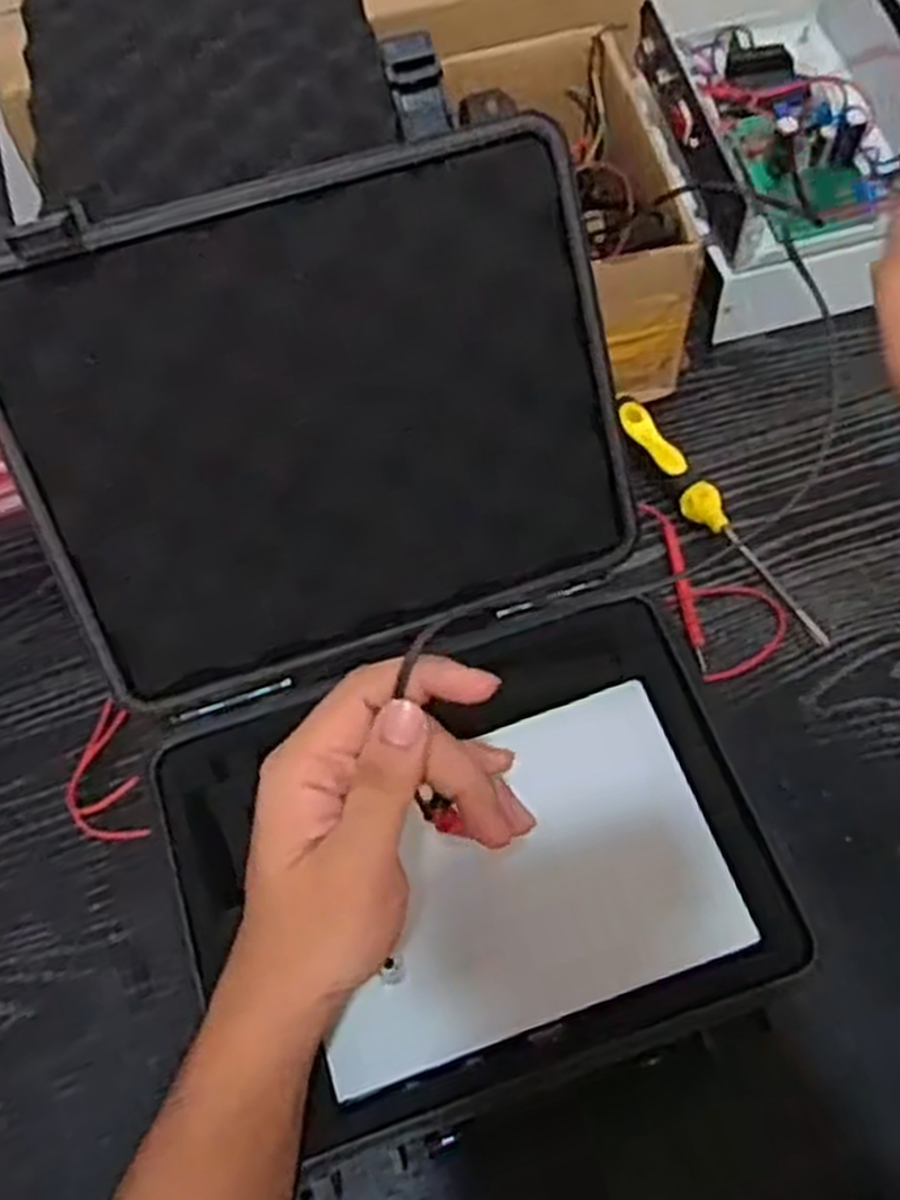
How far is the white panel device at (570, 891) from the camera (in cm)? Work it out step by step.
Opposite edges: (327, 1070), (746, 905)
Actual size: about 22.2 cm
Size in the image = sqrt((746 - 327)^2 + (1070 - 905)^2) = 450 px
Focal length: about 1040 px
Depth = focal length * actual size / size in the image = 1040 * 22.2 / 450 = 51.3 cm
